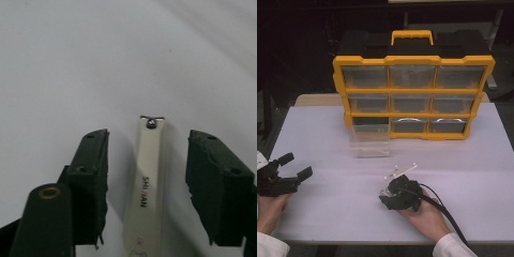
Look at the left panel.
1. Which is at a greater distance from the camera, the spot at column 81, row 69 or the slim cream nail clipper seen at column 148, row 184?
The spot at column 81, row 69 lies farther out.
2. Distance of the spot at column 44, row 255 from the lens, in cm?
The spot at column 44, row 255 sits about 4.5 cm away.
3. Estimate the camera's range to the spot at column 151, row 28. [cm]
That's 14.7 cm.
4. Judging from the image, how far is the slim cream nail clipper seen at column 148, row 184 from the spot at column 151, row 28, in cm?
The distance is about 9.5 cm.
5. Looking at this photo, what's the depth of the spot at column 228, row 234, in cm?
It's 6.9 cm away.
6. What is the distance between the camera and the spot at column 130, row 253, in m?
0.080 m from the camera.
